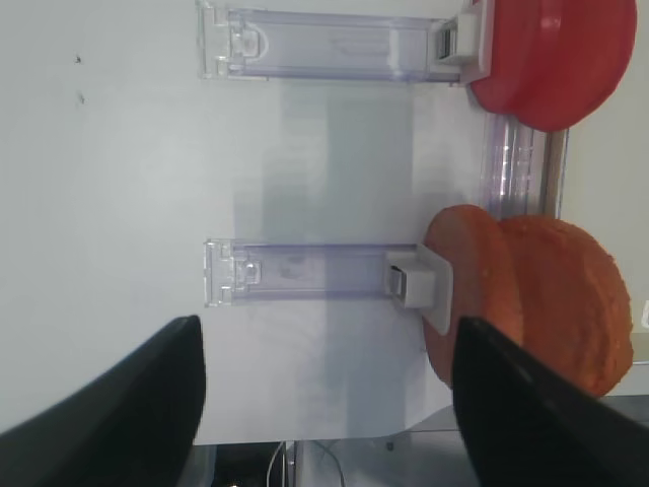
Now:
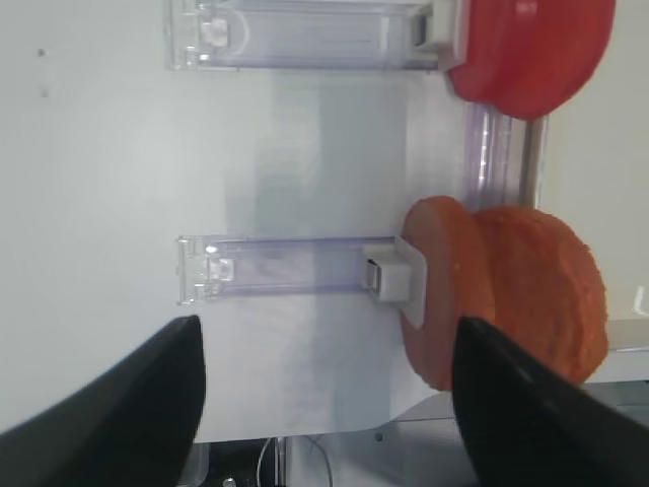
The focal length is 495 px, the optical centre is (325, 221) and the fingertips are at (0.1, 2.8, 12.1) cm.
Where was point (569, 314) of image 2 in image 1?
[595, 323]
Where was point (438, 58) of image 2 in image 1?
[461, 71]
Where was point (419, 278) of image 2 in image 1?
[444, 285]
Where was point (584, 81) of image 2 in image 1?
[610, 94]
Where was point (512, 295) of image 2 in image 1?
[536, 304]
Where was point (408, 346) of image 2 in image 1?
[430, 353]
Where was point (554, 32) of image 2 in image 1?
[579, 47]
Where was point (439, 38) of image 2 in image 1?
[463, 51]
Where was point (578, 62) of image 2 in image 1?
[604, 75]
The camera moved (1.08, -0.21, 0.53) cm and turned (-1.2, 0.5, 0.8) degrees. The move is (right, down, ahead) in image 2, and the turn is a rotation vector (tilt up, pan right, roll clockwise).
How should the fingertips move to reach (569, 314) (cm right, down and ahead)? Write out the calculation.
Match in image 1: (595, 323)
Lens distortion: small, but the point shifts too little to triangulate reliably
Depth by eye ≈ 22.1 cm
Right of the camera = (x − centre x) × depth / focal length = (569 − 325) × 22.1 / 495 = 10.9 cm
Down from the camera = (y − centre y) × depth / focal length = (314 − 221) × 22.1 / 495 = 4.2 cm
From the fingertips = (right, down, depth) − fingertips = (10.9, 4.2, 22.1) − (0.1, 2.8, 12.1) = (10.8, 1.4, 10.0) cm
Would the fingertips close on that exact spot? no
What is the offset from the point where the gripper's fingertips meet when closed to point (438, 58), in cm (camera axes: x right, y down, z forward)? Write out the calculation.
Match in image 1: (461, 71)
Lens distortion: small
Corrected for the turn = (461, 71) rotated by (1.2, -0.5, -0.8) degrees = (455, 58)
Disparity in x = 455 − 438 = 17 px
Pixels from centre = 455 − 325 = 130 px
Depth = (focal length × move right − pixels from centre × move ahead) / disparity = (495 × 1.08 − 130 × 0.53) / 17 = (534.6 − 68.9) / 17 = 465.7 / 17 = 27.4 cm
Right of the camera = (x − centre x) × depth / focal length = (438 − 325) × 27.4 / 495 = 6.3 cm
Down from the camera = (y − centre y) × depth / focal length = (58 − 221) × 27.4 / 495 = -9.0 cm
From the fingertips = (right, down, depth) − fingertips = (6.3, -9.0, 27.4) − (0.1, 2.8, 12.1) = (6.2, -11.8, 15.3) cm
Would the fingertips close on that exact spot? no
